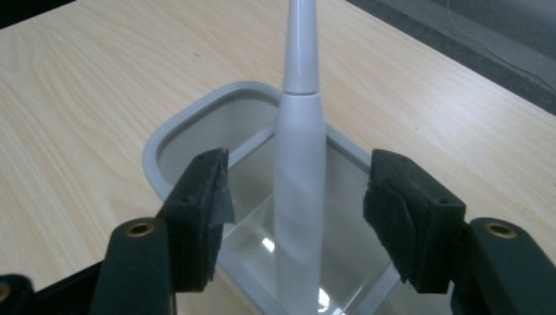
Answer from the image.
how far the spot at x=370, y=28 from the slim white handle at x=299, y=122
Somewhere around 29.0 centimetres.

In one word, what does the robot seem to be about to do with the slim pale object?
Grasping

Say which is nearer to the lens: the spot at x=472, y=257 or the spot at x=370, y=28.
the spot at x=472, y=257

does the slim white handle at x=299, y=122 sit further than 30 centimetres away from the lens
True or false?
False

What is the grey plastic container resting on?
The grey container is resting on a light wood-grain table.

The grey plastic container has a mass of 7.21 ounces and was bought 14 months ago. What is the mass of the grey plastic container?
The grey plastic container has a mass of 7.21 ounces.

please estimate depth for the spot at x=312, y=58
I'd estimate 12.1 centimetres.

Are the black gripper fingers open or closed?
The black gripper fingers are open, with a gap between them.

